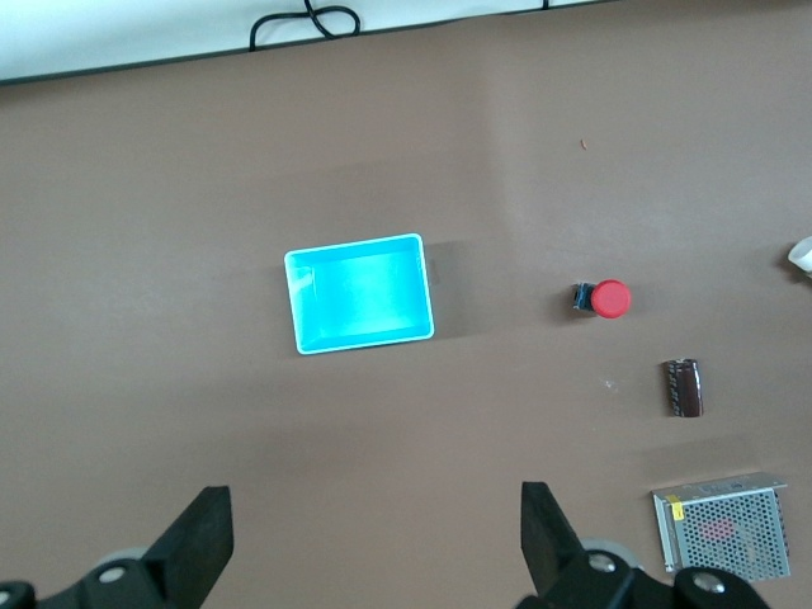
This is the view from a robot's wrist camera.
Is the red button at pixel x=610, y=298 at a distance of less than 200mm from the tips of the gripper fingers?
No.
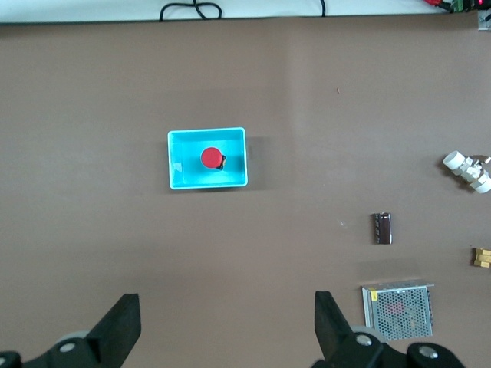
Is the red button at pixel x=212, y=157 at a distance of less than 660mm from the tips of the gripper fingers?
Yes.
